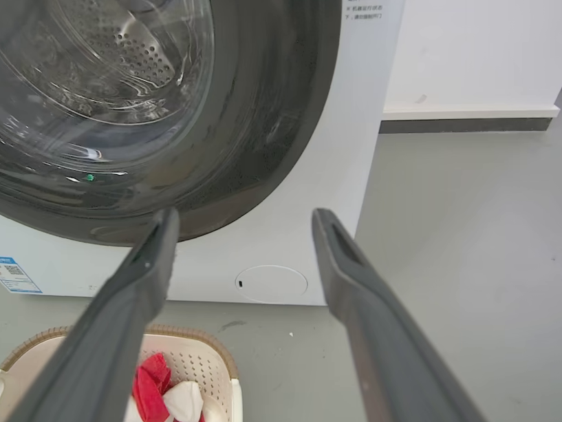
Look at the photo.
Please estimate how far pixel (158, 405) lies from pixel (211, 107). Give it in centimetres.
36.3 centimetres

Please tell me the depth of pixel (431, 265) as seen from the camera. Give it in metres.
0.696 metres

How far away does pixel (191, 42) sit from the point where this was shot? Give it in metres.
0.317 metres

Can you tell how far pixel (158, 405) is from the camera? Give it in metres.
0.407 metres

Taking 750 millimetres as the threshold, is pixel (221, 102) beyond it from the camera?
nope

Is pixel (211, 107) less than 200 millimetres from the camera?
nope

